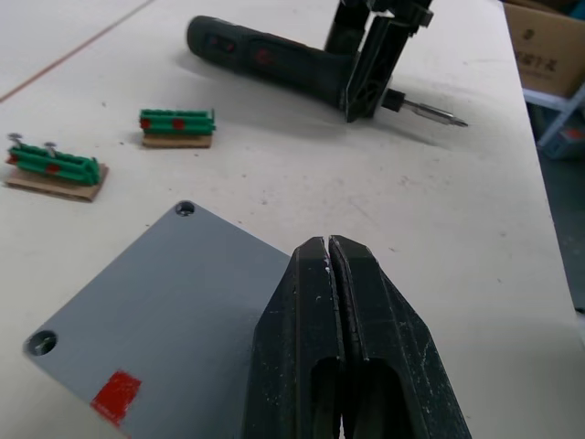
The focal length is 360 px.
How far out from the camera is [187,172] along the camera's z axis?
231 mm

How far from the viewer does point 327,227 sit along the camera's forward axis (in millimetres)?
216

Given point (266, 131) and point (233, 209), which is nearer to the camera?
point (233, 209)

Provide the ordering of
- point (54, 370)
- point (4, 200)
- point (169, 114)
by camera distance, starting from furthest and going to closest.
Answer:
point (169, 114) → point (4, 200) → point (54, 370)

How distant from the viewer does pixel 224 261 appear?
0.130 metres

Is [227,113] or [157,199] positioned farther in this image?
[227,113]

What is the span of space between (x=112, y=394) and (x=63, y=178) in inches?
6.18

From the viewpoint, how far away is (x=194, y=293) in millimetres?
120

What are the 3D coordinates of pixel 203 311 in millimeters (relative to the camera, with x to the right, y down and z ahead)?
(-29, 30, 117)

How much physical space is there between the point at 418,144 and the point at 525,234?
0.098 metres

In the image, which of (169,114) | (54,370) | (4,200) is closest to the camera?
(54,370)

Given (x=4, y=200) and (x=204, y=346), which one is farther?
(x=4, y=200)

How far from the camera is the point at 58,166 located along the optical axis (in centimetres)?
20.2

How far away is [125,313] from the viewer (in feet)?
0.369

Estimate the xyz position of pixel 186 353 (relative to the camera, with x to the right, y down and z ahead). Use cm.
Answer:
(-3.2, 4.0, 10.7)

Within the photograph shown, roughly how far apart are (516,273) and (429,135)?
12.7 centimetres

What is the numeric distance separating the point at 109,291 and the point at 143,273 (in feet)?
0.039

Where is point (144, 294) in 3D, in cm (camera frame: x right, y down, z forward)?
(-4.9, 2.5, 11.7)

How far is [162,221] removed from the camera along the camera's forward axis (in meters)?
0.137

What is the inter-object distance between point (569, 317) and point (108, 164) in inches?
11.27

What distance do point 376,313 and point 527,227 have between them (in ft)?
0.735

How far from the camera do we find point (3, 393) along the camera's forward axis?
0.142 meters

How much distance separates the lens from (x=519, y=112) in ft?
1.090
